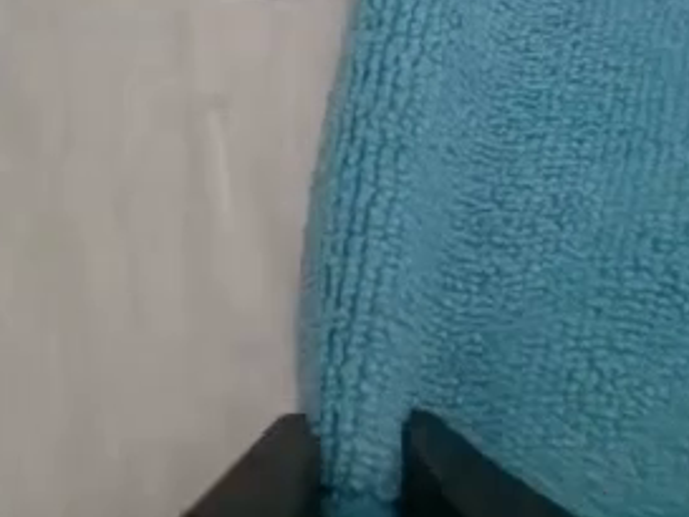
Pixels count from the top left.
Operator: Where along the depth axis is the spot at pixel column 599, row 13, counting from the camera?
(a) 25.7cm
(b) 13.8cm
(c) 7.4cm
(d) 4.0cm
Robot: b
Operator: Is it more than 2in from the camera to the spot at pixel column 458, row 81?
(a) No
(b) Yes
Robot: b
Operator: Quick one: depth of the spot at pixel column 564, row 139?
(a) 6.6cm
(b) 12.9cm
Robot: b
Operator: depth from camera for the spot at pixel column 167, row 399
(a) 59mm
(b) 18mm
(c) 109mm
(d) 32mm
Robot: c
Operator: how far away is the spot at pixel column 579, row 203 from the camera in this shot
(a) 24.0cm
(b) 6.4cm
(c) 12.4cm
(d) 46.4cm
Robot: c
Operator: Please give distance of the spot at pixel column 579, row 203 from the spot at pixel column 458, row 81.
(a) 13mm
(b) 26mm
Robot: b
